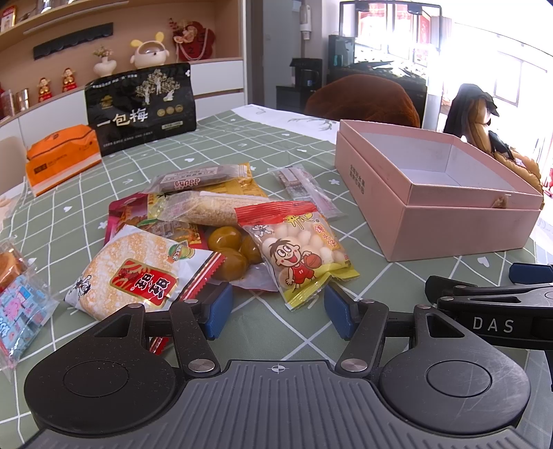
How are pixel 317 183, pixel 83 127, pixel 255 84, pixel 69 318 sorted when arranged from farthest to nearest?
pixel 255 84 → pixel 83 127 → pixel 317 183 → pixel 69 318

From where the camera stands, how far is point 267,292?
17.4cm

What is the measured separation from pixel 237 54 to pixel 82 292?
1.55 metres

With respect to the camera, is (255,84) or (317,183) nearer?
(317,183)

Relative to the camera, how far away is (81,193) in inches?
11.79

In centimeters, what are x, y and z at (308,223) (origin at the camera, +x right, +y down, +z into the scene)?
(2.4, -0.4, 19.2)

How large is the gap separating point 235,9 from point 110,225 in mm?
1546

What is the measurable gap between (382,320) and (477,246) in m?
0.19

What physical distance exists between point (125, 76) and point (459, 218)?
1.941 feet

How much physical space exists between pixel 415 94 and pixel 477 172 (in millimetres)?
1760

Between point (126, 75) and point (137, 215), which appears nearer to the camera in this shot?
point (137, 215)

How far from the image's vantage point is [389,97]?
0.86 meters

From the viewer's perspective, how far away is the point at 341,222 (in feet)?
0.79

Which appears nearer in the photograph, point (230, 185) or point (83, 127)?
point (230, 185)

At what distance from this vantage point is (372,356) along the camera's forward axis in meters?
0.06

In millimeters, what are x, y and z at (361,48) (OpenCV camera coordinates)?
(828, -1762, 1975)

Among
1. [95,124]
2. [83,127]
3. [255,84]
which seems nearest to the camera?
[83,127]

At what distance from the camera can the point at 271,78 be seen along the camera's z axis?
2745mm

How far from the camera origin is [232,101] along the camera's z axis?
1.35 metres

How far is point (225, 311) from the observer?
11.5cm

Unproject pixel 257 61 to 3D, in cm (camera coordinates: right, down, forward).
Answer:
(-24.3, -208.9, 274.0)

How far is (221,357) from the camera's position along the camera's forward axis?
132mm

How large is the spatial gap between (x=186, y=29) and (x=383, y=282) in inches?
67.69
